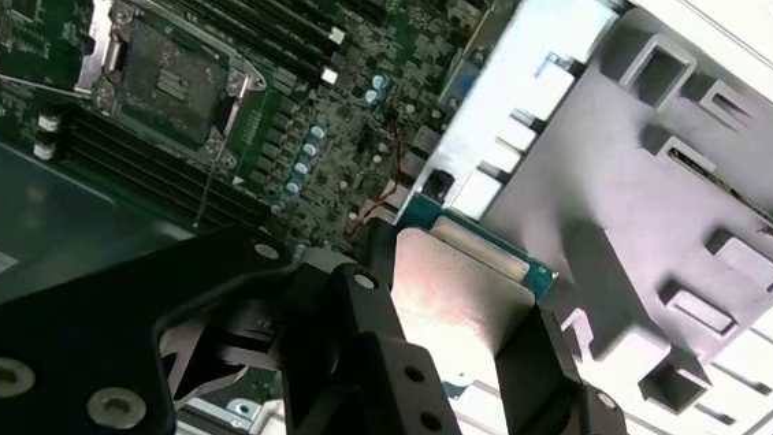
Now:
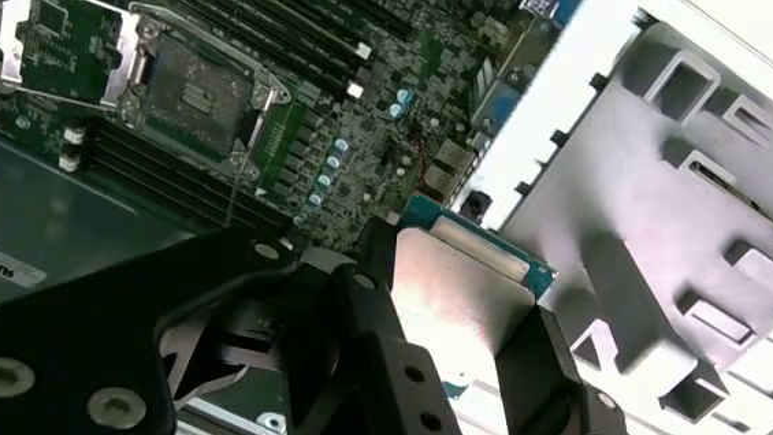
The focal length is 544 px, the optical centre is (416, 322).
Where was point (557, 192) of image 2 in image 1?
[537, 180]
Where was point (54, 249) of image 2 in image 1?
[26, 236]
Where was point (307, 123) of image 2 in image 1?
[283, 110]
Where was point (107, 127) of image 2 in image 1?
[82, 115]
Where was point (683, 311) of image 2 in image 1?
[665, 301]
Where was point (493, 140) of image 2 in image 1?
[454, 117]
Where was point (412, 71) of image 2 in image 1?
[387, 57]
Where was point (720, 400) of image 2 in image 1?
[703, 391]
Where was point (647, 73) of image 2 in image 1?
[624, 58]
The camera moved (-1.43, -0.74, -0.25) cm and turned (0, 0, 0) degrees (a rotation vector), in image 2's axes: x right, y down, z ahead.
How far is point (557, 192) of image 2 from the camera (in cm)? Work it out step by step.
Match in image 1: (537, 180)
Lens distortion: small
Without the rotation = (537, 180) rotated by (0, 0, 0) degrees = (537, 180)
Disparity in x = 537 - 557 = -20 px
Pixels from centre = 537 - 416 = 121 px
Depth = (focal length * move right - pixels from centre * move ahead) / disparity = (544 * (-1.43) - 121 * (-0.25)) / (-20) = (-777.92 - (-30.25)) / (-20) = -747.67 / (-20) = 37.4 cm
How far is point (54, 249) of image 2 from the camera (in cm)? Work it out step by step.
Match in image 1: (26, 236)
Lens distortion: small
Without the rotation = (26, 236) rotated by (0, 0, 0) degrees = (26, 236)
Disparity in x = 26 - 54 = -28 px
Pixels from centre = 26 - 416 = -390 px
Depth = (focal length * move right - pixels from centre * move ahead) / disparity = (544 * (-1.43) - (-390) * (-0.25)) / (-28) = (-777.92 - 97.5) / (-28) = -875.42 / (-28) = 31.3 cm
